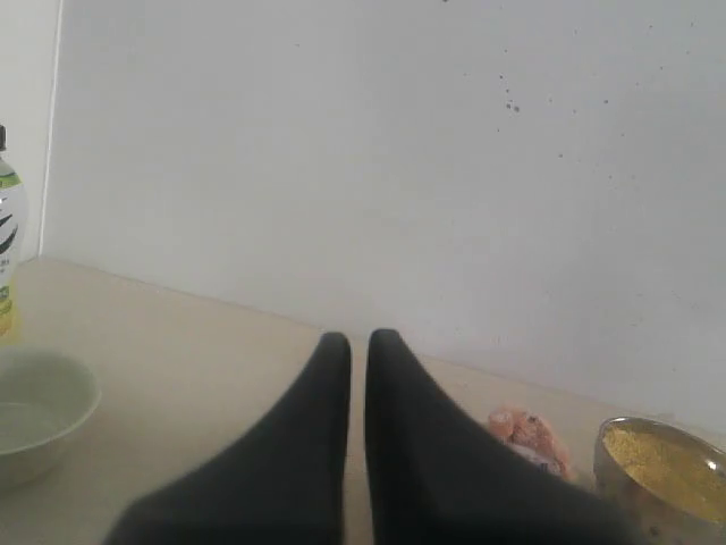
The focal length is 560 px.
Operator: Nearer to camera: the surface at (x=677, y=38), or the pale empty bowl at (x=40, y=409)? Answer in JSON.
Robot: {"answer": "pale empty bowl at (x=40, y=409)"}
Operator: Tell me the distance from the viewpoint to the surface at (x=724, y=177). Answer in centimetres. Answer in JSON.
Robot: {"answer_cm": 59.5}
Operator: Please report the distance between the lens and the surface at (x=119, y=418). Answer in centimetres. Answer in JSON.
Robot: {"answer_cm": 47.1}
Operator: the depth at the surface at (x=47, y=21)? Answer in centimetres. Answer in JSON.
Robot: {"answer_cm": 63.7}
